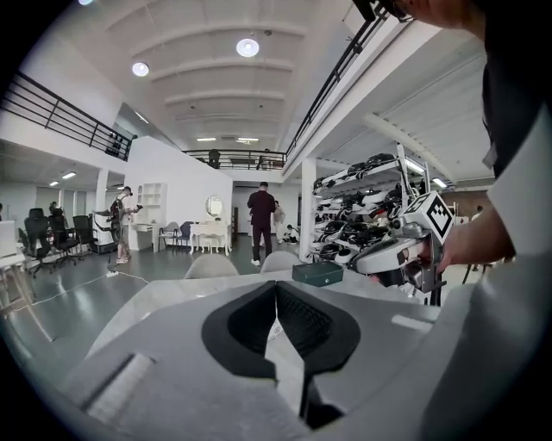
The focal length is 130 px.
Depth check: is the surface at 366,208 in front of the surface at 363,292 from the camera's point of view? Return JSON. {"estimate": false}
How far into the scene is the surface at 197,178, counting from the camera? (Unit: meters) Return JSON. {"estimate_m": 3.46}
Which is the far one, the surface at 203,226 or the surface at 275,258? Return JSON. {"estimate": "surface at 203,226"}
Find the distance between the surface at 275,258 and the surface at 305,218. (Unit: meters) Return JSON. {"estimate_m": 2.07}
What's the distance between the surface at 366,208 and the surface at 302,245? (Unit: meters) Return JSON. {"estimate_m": 1.94}
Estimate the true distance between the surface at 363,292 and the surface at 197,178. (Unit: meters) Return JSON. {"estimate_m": 4.30}
